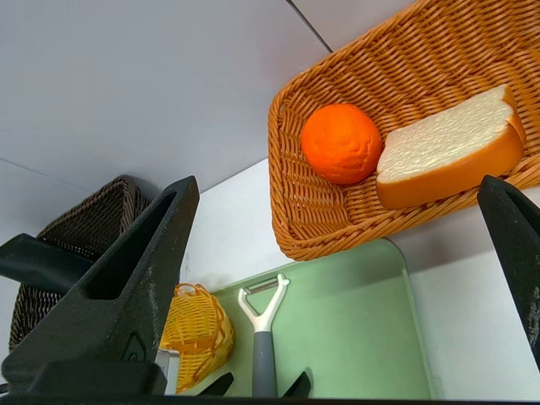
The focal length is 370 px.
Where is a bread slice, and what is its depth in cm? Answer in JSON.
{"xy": [462, 145], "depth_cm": 23.9}
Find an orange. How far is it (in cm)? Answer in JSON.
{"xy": [341, 140], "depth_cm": 32.8}
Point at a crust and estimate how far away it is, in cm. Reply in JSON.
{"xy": [457, 177], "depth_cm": 22.8}
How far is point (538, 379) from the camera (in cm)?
25.6
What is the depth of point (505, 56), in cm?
33.6
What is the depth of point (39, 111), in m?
0.400
